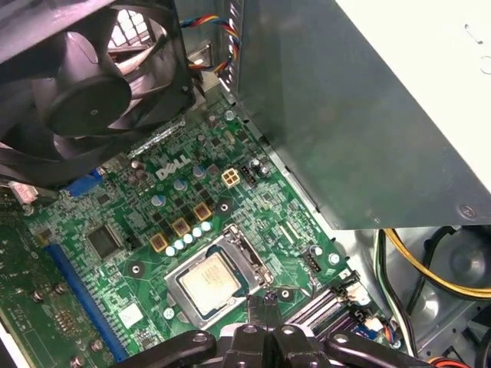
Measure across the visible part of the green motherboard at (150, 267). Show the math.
Physical size ≈ 18.0 cm
Edges: (22, 345), (289, 184)
Size in pixels = √((289 − 22)² + (345 − 184)²) = 312 px
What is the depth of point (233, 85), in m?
0.229
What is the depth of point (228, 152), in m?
0.231
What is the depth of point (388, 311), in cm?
22.2
